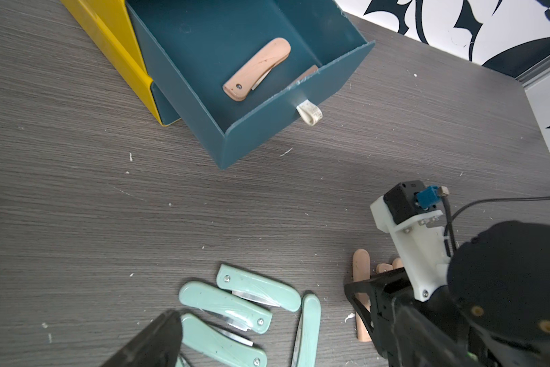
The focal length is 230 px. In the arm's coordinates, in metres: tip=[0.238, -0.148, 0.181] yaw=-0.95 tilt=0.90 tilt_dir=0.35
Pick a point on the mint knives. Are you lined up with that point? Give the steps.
Mint knives: pixel (224, 305)
Going straight down, the gripper lands at: (235, 305)
Gap right in the image ~ -0.011 m
Gap up in the image ~ 0.000 m
Image right, in the arm's axes = (cos(yaw), sin(yaw)) = (cos(-0.95), sin(-0.95)) = (0.582, -0.813)
Image up, in the arm's axes = (-sin(yaw), cos(yaw)) = (0.813, 0.582)
Move = gap right * image right + gap up * image up = -0.011 * (0.582, -0.813) + 0.000 * (0.813, 0.582) = (-0.006, 0.009) m
New position = tip + move = (0.238, -0.148) + (-0.006, 0.009) = (0.232, -0.139) m
Length of the move = sqrt((-0.006)**2 + 0.009**2) = 0.011 m
Lined up (within 0.02 m)? 0.011 < 0.02, so yes
